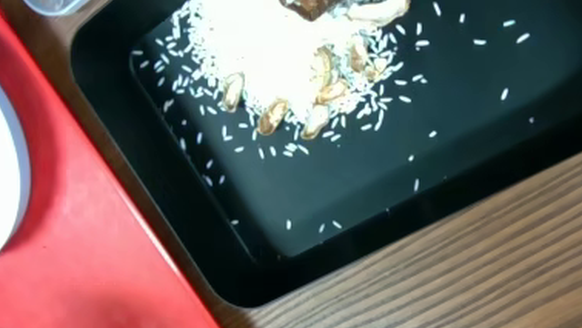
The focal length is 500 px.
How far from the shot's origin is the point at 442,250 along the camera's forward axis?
0.292 meters

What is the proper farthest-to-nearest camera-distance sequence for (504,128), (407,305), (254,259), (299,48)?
(254,259)
(407,305)
(299,48)
(504,128)

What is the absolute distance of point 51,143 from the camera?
36.4cm

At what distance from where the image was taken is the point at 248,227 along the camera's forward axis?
32.8 cm

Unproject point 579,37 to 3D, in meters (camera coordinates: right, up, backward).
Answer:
(0.147, 0.065, -0.241)

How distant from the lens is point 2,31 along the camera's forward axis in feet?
1.156

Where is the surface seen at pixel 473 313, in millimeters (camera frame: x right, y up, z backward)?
(114, -93, -294)

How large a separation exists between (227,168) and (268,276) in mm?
74

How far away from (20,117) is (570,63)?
34.8cm

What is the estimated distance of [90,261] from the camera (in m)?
0.377

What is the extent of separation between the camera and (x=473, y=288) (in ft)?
0.953

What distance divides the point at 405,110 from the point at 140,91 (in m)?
0.165

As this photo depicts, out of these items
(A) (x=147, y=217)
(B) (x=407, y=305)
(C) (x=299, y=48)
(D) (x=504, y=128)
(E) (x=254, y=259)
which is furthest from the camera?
(A) (x=147, y=217)

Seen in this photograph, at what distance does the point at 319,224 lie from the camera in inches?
12.25

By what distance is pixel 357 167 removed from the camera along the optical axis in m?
0.295

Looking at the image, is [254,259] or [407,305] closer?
[407,305]

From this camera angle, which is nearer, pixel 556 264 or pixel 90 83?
pixel 556 264

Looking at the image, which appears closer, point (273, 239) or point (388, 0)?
point (388, 0)

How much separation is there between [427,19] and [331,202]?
0.389 feet

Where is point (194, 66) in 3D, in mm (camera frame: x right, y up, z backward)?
(-56, 58, -315)

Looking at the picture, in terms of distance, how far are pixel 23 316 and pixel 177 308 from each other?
13.9 cm

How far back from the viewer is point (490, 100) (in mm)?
262

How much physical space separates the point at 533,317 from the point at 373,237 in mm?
111
